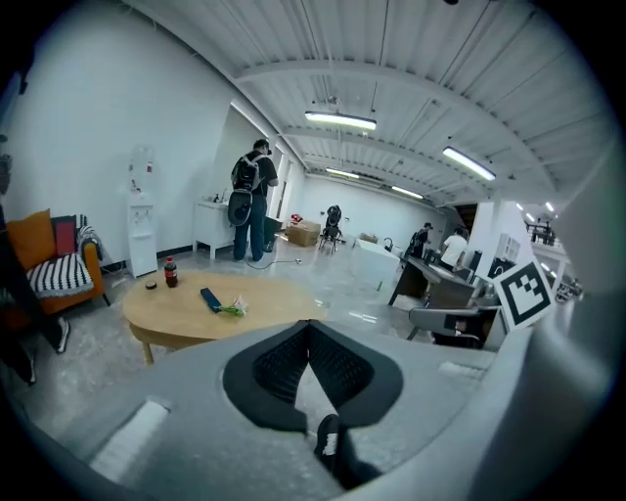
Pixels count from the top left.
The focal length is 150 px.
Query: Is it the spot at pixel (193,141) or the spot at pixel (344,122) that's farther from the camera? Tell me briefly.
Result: Looks like the spot at pixel (344,122).
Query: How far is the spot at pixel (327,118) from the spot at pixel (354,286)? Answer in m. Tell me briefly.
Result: 2.89 meters or so.
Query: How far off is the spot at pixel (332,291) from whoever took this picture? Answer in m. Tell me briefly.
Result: 2.01 meters.
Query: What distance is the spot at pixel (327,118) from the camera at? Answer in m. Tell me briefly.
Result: It's 2.01 meters away.
